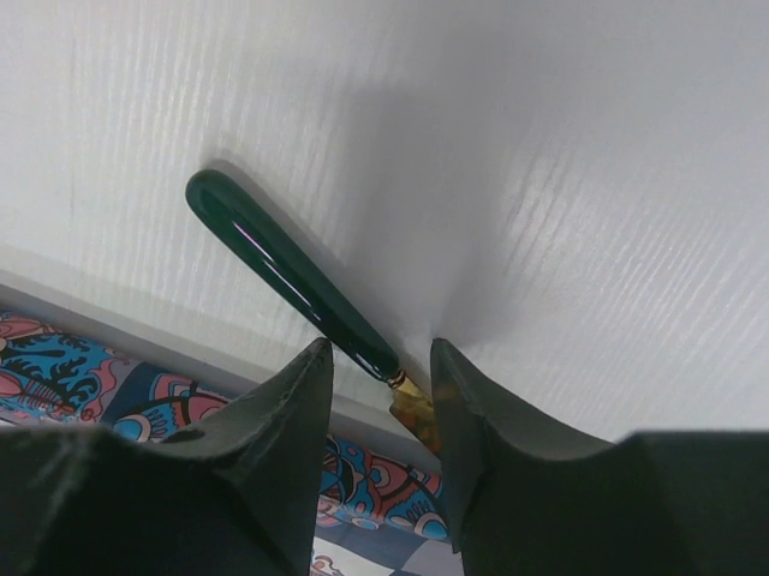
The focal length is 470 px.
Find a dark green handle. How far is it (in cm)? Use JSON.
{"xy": [220, 203], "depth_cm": 12.5}
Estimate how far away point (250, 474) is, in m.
0.058
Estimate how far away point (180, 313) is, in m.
0.152
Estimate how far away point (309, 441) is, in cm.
10.1
